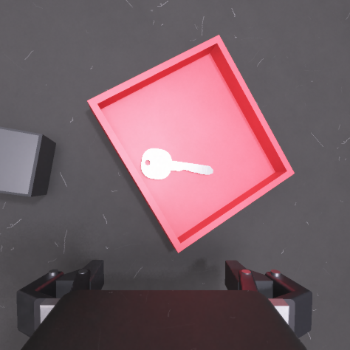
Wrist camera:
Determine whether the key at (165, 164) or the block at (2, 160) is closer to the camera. the block
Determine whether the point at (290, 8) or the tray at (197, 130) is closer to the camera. the tray at (197, 130)
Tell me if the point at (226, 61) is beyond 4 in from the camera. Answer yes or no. yes
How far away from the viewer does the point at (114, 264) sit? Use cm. around 16.5 cm
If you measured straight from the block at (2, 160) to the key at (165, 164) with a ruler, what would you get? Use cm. around 9.9 cm
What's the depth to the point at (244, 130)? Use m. around 0.190 m
